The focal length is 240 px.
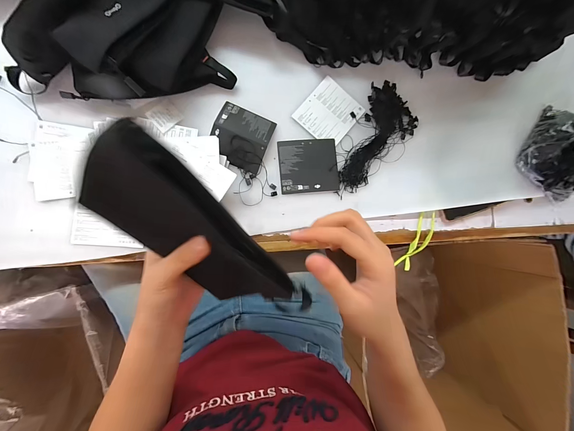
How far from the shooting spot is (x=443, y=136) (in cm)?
44.1

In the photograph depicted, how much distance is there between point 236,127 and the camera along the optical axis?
38.7 cm

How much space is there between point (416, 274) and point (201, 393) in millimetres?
1010

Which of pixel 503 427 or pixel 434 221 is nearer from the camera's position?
pixel 434 221

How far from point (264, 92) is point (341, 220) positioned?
30.3cm

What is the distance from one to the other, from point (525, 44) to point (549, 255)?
56.9 cm

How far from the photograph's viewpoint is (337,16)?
0.366 meters

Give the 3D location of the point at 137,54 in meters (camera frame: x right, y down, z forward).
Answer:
(-0.192, -0.207, 0.312)

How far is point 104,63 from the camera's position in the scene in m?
0.293

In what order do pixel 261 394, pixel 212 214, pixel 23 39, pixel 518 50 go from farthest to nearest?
pixel 518 50, pixel 23 39, pixel 261 394, pixel 212 214

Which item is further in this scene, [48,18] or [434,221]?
[434,221]

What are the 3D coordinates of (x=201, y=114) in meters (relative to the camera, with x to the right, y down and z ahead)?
(-0.137, -0.162, 0.391)

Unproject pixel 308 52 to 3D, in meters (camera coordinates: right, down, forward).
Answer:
(0.036, -0.275, 0.411)

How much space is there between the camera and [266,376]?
0.967 feet

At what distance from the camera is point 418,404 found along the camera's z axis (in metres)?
0.266

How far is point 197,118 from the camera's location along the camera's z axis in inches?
15.35

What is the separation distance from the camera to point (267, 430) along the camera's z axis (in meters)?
0.219

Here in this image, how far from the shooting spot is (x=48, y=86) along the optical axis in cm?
35.7

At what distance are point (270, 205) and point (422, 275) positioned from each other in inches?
35.93

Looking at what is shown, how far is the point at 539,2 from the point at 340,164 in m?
0.323

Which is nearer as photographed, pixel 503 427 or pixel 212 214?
pixel 212 214

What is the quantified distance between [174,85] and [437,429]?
0.553 metres

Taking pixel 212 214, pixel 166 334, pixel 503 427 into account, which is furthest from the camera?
pixel 503 427
